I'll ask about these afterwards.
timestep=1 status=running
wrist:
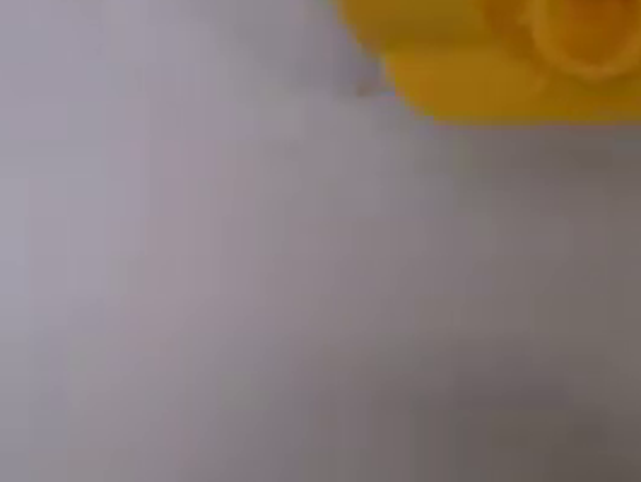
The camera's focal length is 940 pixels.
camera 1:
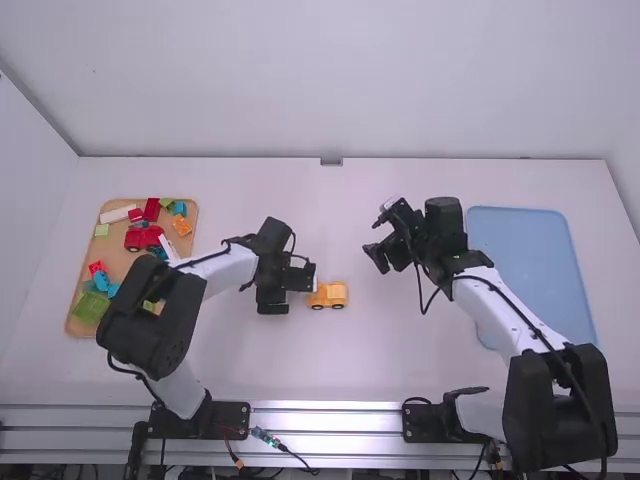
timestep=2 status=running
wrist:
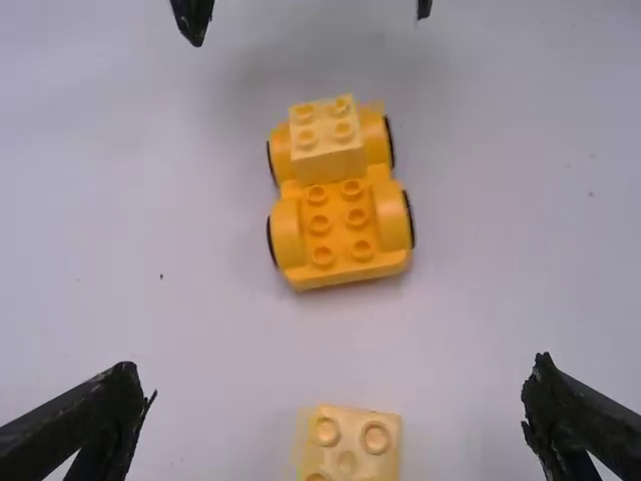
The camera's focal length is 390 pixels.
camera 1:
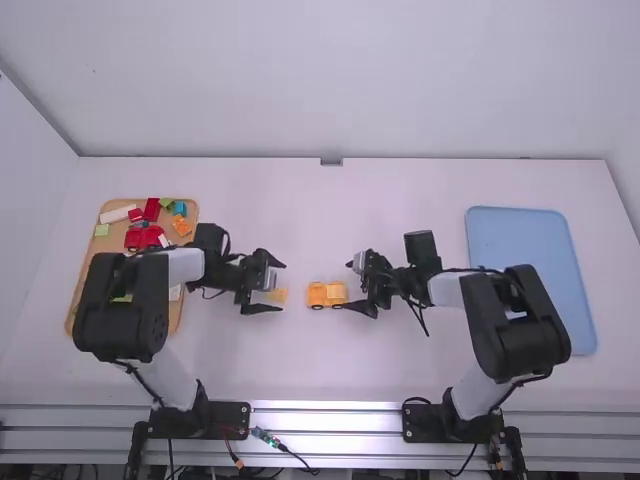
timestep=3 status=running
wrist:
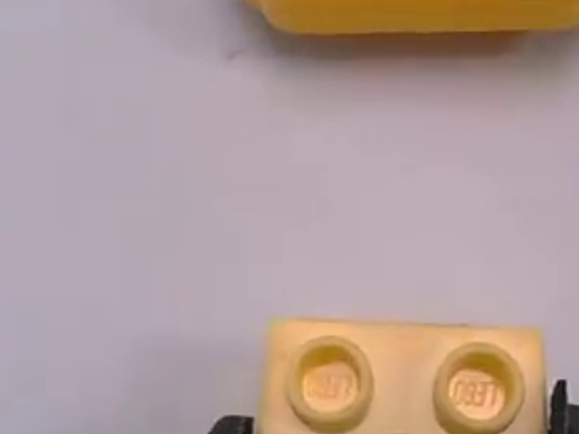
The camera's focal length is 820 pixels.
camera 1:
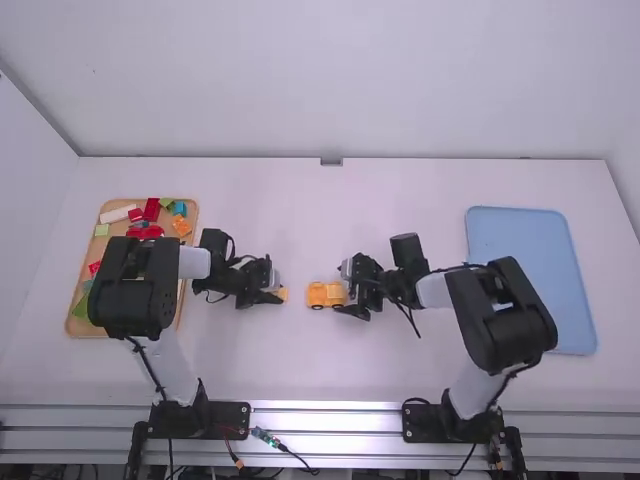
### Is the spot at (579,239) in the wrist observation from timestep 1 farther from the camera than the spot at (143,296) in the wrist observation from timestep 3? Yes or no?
no

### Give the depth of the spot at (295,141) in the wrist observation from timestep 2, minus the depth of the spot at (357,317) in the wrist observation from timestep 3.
5.5 centimeters

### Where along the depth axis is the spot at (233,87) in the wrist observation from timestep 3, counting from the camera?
13.3 centimeters

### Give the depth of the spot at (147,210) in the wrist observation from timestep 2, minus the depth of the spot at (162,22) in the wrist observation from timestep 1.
11.4 centimeters

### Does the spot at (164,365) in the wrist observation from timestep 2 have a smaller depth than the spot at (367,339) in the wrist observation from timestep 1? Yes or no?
no

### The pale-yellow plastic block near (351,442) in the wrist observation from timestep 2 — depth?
12.1 centimeters

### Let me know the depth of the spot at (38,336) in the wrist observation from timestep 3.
12.0 centimeters

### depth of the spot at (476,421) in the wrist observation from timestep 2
14.0 centimeters

